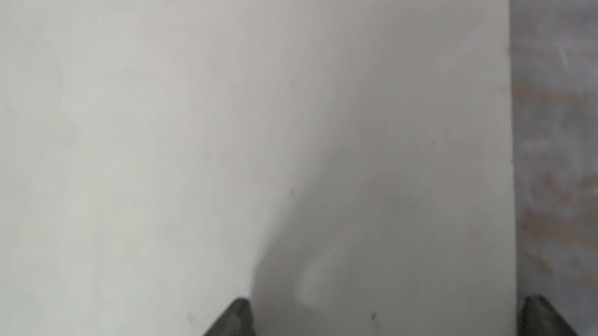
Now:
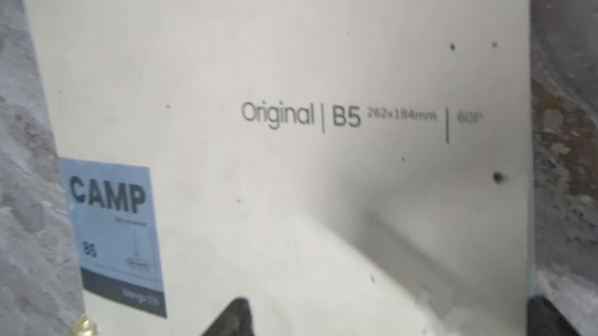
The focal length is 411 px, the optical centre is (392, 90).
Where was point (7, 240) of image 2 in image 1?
out of view
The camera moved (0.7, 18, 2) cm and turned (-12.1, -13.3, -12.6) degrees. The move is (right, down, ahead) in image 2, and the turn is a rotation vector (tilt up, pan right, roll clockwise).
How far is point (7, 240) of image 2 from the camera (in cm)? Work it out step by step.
Same point in image 1: out of view, so can't triangulate
Depth ≈ 20.4 cm
